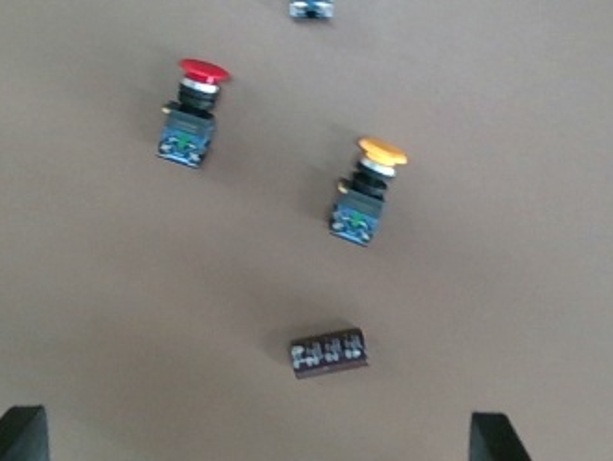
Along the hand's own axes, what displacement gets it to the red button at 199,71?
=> Move the gripper 2.8 in left, 3.5 in up and 15.3 in forward.
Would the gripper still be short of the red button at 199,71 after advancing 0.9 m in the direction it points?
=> No
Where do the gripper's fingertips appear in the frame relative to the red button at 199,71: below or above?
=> The gripper's fingertips appear below the red button at 199,71 in the frame.
